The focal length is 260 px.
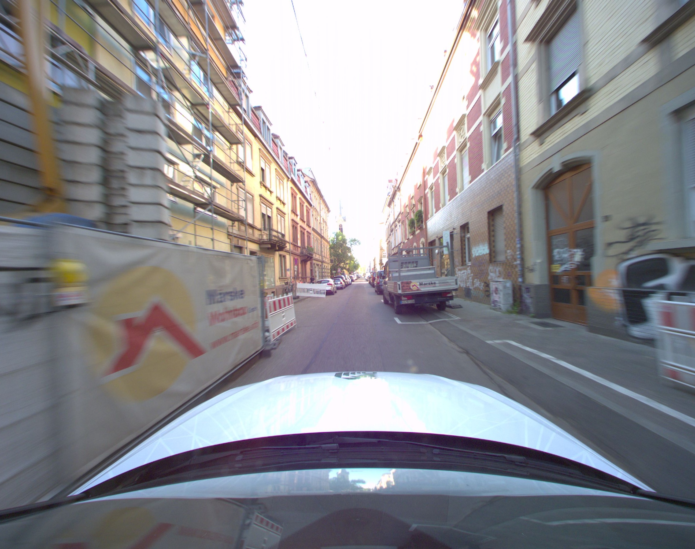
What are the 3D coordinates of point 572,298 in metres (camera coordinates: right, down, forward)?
(5.55, 0.63, 6.58)

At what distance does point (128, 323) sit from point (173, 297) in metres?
0.59

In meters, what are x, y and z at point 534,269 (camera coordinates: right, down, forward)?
(5.36, -0.11, 7.64)

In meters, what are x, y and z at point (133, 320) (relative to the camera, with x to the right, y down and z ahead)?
(-1.95, 0.42, 2.33)

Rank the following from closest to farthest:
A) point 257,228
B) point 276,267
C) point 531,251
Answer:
1. point 531,251
2. point 257,228
3. point 276,267

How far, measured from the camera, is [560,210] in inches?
270

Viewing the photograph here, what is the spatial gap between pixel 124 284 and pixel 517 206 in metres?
9.47

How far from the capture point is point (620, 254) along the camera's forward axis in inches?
198

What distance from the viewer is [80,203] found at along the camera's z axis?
153 inches

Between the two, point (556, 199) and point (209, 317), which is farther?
point (556, 199)

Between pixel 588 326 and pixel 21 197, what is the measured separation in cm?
1049

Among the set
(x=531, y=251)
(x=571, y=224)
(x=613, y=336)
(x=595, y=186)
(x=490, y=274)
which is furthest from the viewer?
(x=490, y=274)

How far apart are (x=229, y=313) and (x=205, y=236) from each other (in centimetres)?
736

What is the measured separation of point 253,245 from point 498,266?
13.8m

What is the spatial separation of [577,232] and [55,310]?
10607 millimetres

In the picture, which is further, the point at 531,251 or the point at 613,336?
the point at 531,251

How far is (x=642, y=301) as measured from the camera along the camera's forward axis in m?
4.50

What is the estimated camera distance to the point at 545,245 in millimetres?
7413

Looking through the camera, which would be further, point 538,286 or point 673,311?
point 538,286

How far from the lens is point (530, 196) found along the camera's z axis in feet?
25.2

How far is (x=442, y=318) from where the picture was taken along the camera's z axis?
8.30m

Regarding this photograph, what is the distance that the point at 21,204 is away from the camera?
3.89 meters

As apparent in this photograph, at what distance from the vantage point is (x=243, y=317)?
440 cm
